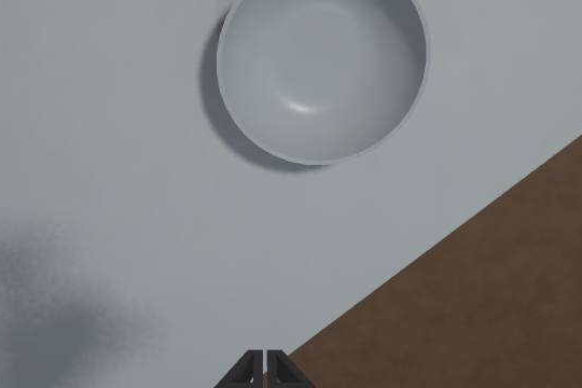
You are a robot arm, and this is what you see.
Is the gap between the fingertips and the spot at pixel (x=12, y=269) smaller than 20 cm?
nope
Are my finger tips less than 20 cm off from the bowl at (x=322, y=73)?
nope
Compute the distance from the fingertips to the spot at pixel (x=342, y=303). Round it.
36 cm
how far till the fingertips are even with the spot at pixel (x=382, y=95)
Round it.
27 cm
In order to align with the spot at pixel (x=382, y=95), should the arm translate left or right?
right
